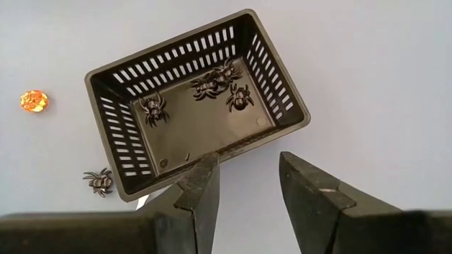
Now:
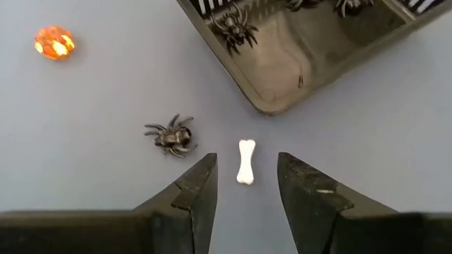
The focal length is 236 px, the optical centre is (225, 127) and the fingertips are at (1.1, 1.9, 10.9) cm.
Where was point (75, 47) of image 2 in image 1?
[47, 105]
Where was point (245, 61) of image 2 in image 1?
[157, 132]
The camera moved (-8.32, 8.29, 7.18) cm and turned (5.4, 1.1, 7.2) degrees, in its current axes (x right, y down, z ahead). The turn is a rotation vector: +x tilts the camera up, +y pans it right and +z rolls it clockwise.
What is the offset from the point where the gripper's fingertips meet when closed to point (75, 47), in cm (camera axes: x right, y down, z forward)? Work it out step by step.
In image 1: (47, 105)
Lens distortion: small
With the camera's turn undone = (47, 105) rotated by (-5.4, -1.1, -7.2) degrees = (40, 150)
Parallax in y = 150 - 47 = 103 px
Pixels from centre = 150 - 127 = 23 px
Depth = (focal length * move down - pixels from centre * move ahead) / parallax = (236 * 8.29 - 23 * 7.18) / 103 = (1956.44 - 165.14) / 103 = 1791.3 / 103 = 17.4 cm
Right of the camera: about -11.2 cm
Down from the camera: about -6.0 cm
Offset = (right, down, depth) - fingertips = (-11.2, -6.0, 17.4) - (1.1, 1.9, 10.9) = (-12.3, -7.9, 6.5) cm
Between the fingers? no
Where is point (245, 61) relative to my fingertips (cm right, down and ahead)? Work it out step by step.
In image 1: (157, 132)
Lens distortion: small
With the camera's turn undone = (157, 132) rotated by (-5.4, -1.1, -7.2) degrees = (154, 163)
Parallax in y = 163 - 61 = 102 px
Pixels from centre = 163 - 127 = 36 px
Depth = (focal length * move down - pixels from centre * move ahead) / parallax = (236 * 8.29 - 36 * 7.18) / 102 = (1956.44 - 258.48) / 102 = 1697.96 / 102 = 16.6 cm
Right of the camera = (x - centre x) * depth / focal length = (245 - 225) * 16.6 / 236 = 1.4 cm
Down from the camera = (y - centre y) * depth / focal length = (61 - 127) * 16.6 / 236 = -4.6 cm
Offset = (right, down, depth) - fingertips = (1.4, -4.6, 16.6) - (1.1, 1.9, 10.9) = (0.3, -6.5, 5.7) cm
Between the fingers? no
